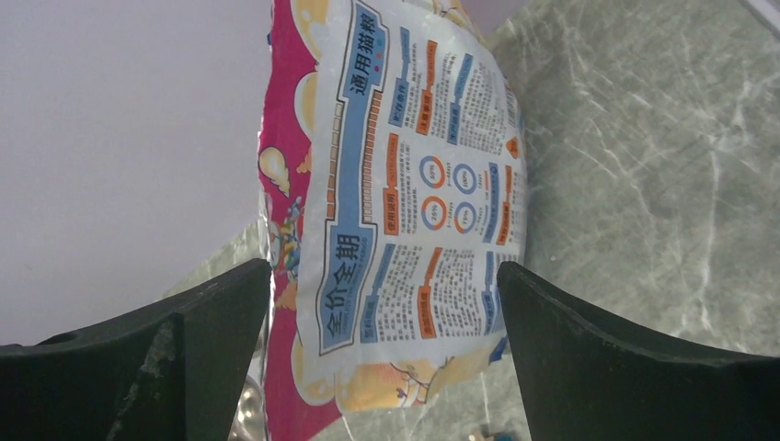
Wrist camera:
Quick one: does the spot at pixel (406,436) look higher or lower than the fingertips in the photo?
lower
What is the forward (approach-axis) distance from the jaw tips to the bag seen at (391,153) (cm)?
12.7 centimetres
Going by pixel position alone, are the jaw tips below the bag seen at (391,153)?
yes
